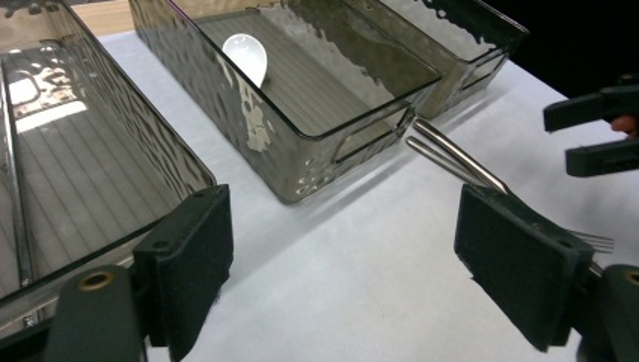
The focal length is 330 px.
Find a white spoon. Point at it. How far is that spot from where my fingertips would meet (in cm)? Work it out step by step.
Where the fingertips would meet: at (347, 203), depth ≈ 11.4 cm
White spoon: at (246, 58), depth ≈ 31.2 cm
Ahead = object depth - fingertip depth = 31.2 - 11.4 = 19.8 cm
Right of the fingertips ≈ -7.9 cm
Down from the fingertips ≈ -12.5 cm
Distance = √(ahead² + right² + down²) = √(19.8² + (-7.9)² + (-12.5)²) = 24.7 cm
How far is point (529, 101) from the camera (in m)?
0.433
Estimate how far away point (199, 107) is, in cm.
28.8
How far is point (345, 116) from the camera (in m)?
0.324
